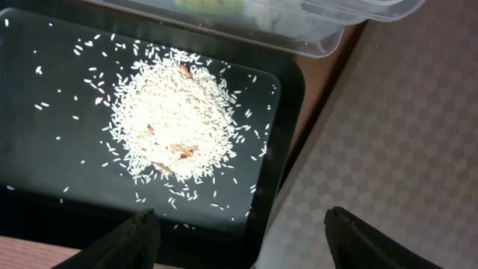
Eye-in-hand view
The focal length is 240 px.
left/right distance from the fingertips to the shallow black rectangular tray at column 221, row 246 19 mm left
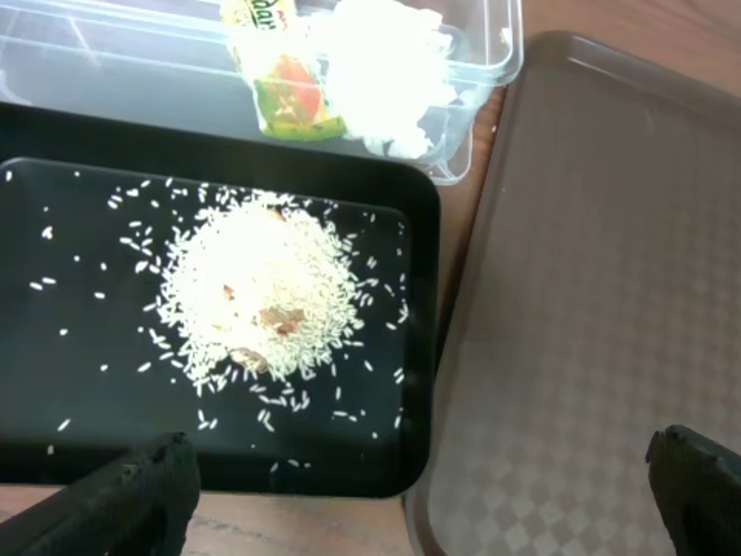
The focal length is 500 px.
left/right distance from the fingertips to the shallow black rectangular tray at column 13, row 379 211 mm left
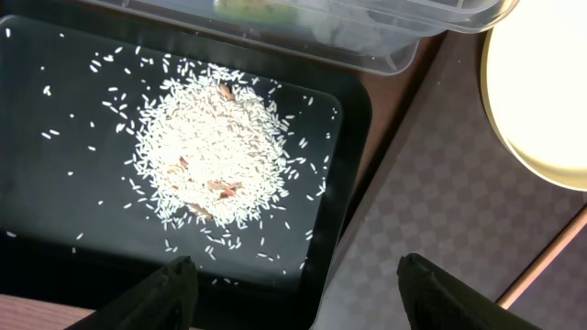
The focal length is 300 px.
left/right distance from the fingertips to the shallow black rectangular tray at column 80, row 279 160 mm left
